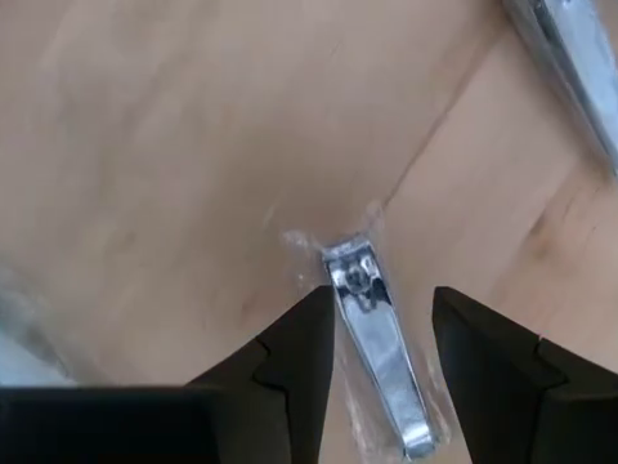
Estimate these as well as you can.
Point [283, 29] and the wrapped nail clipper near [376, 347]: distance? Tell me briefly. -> That's roughly 9.3 cm.
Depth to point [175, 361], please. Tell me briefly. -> 12.4 cm from the camera.
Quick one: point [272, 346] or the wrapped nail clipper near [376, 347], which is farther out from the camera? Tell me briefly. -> Looks like the wrapped nail clipper near [376, 347].
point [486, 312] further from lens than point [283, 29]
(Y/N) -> N
